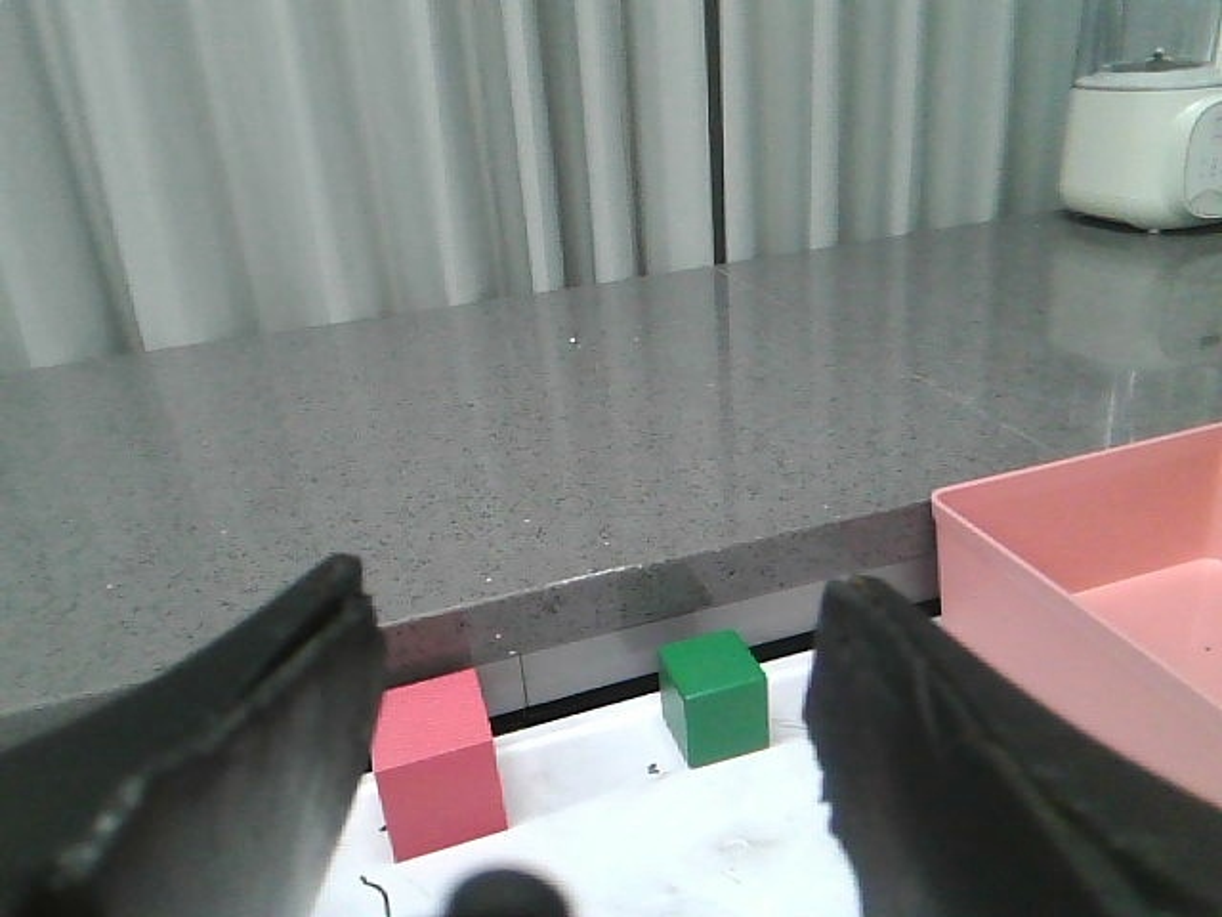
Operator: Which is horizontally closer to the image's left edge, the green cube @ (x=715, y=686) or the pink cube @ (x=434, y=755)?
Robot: The pink cube
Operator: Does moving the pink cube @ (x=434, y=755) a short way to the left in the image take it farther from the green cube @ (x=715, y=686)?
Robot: Yes
